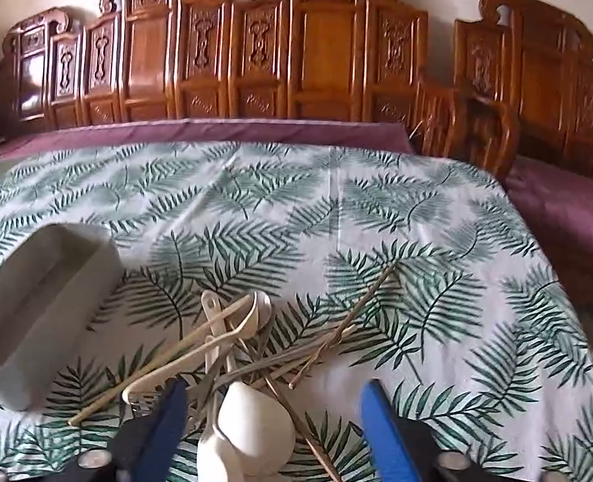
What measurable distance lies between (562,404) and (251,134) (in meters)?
1.06

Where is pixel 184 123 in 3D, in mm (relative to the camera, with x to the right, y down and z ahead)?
(-393, -430, 1245)

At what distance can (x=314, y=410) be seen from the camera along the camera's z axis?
9.83 inches

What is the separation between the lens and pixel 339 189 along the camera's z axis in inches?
21.76

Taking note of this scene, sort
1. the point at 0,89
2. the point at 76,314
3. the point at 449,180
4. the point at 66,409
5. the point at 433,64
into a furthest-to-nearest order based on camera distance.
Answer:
the point at 0,89, the point at 433,64, the point at 449,180, the point at 76,314, the point at 66,409

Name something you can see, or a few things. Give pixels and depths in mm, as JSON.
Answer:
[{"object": "table", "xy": [397, 203], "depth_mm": 524}, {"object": "grey oblong box", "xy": [31, 311], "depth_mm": 319}]

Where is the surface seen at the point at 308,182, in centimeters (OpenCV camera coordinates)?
(1.9, -9.1, 56.8)

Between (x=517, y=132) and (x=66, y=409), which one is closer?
(x=66, y=409)

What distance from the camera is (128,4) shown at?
1.20 meters

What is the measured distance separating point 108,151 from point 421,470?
2.721 ft

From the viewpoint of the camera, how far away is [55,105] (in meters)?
1.40

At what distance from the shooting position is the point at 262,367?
267 mm

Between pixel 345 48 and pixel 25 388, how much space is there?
1310 millimetres

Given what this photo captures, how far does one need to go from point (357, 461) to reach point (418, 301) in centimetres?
18.1

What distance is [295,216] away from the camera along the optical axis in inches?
18.92

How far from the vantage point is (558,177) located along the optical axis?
3.214 feet

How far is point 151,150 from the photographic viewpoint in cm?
70.7

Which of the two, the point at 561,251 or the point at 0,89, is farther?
the point at 0,89
